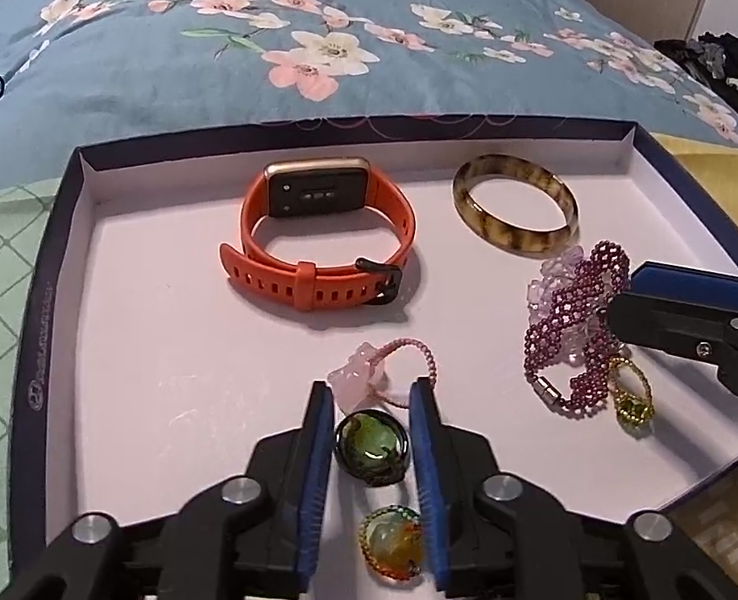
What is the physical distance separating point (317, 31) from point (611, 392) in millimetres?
485

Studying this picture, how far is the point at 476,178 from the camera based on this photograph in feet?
0.776

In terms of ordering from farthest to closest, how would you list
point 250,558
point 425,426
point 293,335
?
1. point 293,335
2. point 425,426
3. point 250,558

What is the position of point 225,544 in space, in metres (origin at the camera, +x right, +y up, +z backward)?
(-0.022, -0.038, -0.068)

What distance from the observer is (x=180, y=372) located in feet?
0.501

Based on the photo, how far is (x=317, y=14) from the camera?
54.2 cm

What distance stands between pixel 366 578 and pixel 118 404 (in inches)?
3.60

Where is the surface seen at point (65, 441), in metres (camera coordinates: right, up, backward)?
(-0.092, -0.045, -0.126)

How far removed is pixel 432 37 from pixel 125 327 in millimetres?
591

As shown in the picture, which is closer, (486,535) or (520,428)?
(486,535)

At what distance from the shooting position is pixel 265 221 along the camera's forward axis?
0.200 metres

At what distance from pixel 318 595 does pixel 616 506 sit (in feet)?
0.317

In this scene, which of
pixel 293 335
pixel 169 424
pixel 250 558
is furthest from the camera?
pixel 293 335

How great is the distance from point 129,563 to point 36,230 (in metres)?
0.175

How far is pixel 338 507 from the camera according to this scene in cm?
13.2

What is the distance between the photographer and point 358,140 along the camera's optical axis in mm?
214

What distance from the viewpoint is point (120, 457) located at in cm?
13.1

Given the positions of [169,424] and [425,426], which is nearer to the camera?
[425,426]

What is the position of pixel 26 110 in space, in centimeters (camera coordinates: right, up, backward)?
(-29.8, 15.8, -33.0)

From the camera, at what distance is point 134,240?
0.186 metres

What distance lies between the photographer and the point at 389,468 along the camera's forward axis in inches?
5.42

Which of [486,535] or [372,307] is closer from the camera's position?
[486,535]

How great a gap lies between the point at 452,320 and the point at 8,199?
0.688ft
